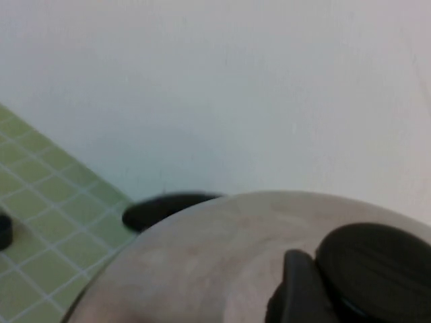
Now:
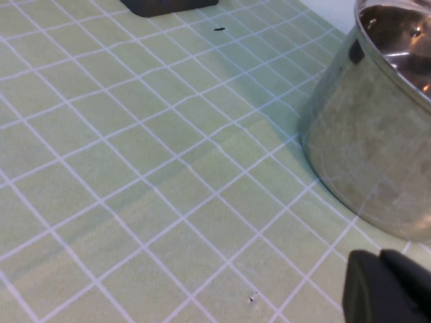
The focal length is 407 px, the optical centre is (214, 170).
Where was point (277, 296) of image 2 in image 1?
out of view
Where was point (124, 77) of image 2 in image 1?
out of view
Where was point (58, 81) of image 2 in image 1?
out of view
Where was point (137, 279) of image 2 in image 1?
out of view
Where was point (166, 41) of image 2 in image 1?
out of view
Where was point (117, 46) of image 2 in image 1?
out of view
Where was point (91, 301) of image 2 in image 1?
out of view
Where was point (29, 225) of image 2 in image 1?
out of view
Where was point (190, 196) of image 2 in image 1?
out of view
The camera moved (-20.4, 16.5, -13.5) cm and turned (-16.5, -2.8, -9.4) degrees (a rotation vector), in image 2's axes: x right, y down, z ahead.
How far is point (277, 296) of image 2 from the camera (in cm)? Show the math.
Same point in image 1: out of view, so can't triangulate
Estimated depth ≈ 29.4 cm
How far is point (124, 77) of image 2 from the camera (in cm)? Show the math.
Same point in image 1: out of view, so can't triangulate
Estimated depth ≈ 39.8 cm
